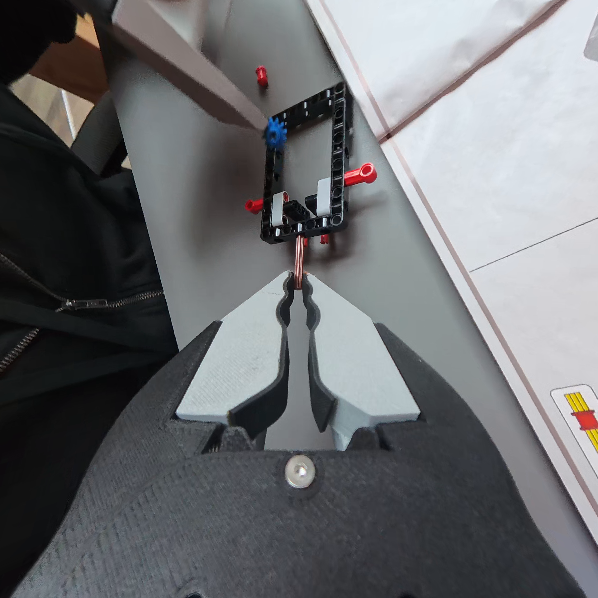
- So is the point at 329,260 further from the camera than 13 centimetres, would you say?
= Yes
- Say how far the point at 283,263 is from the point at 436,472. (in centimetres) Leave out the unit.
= 15.2
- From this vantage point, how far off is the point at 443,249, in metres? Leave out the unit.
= 0.129
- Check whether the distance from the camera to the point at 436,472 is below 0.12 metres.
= Yes
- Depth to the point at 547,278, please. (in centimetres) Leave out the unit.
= 11.0
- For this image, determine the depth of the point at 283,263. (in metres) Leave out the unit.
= 0.186
